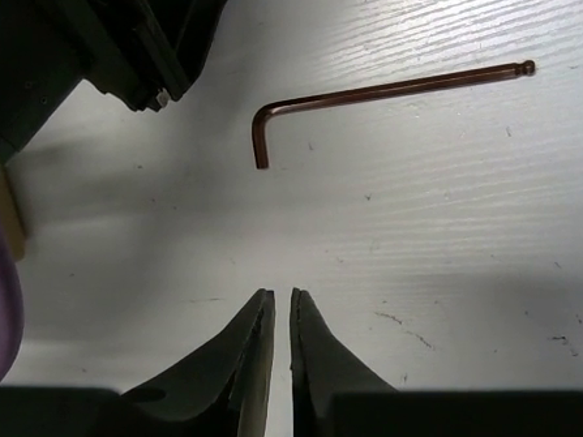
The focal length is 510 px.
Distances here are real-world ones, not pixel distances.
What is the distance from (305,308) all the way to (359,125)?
6.11 inches

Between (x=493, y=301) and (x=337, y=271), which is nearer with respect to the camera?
(x=493, y=301)

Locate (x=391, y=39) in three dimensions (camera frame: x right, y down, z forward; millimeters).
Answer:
(48, -86, 248)

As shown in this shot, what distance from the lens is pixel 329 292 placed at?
0.950ft

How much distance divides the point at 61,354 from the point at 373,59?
0.328m

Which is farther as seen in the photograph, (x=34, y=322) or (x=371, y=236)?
(x=34, y=322)

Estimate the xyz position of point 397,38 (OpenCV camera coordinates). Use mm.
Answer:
(51, -86, 247)

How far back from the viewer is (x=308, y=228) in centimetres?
28.7

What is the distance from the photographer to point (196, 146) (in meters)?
0.309

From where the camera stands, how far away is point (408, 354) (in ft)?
0.905

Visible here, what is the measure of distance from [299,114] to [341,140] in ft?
0.090

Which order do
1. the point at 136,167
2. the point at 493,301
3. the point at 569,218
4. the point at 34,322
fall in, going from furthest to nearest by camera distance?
1. the point at 34,322
2. the point at 136,167
3. the point at 493,301
4. the point at 569,218

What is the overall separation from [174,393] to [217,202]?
24.0 centimetres

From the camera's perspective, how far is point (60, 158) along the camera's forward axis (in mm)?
361

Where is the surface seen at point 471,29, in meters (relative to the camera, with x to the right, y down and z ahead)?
(0.081, -0.085, 0.232)

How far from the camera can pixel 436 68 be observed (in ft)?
0.793

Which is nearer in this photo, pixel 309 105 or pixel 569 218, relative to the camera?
pixel 569 218

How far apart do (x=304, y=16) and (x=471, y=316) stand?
0.175m

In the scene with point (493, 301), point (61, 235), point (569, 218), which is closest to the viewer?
point (569, 218)

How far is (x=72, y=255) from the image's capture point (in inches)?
14.79

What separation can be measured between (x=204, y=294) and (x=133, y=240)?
6.3cm

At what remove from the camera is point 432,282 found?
0.861 feet

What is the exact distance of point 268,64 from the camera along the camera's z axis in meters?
0.279
